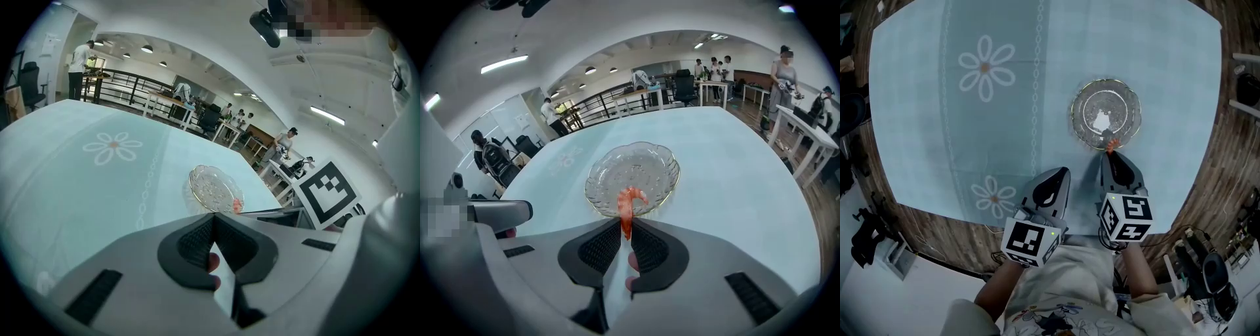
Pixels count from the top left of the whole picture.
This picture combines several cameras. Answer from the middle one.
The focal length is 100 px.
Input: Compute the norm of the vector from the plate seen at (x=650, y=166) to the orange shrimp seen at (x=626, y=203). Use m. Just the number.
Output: 0.097
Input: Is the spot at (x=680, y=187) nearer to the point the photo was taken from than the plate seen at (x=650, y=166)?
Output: yes
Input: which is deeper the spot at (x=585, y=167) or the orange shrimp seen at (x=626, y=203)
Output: spot at (x=585, y=167)
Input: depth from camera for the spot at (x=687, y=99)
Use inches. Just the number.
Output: 68.1
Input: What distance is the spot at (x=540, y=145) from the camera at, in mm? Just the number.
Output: 2330
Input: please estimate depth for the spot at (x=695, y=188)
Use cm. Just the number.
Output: 13.2
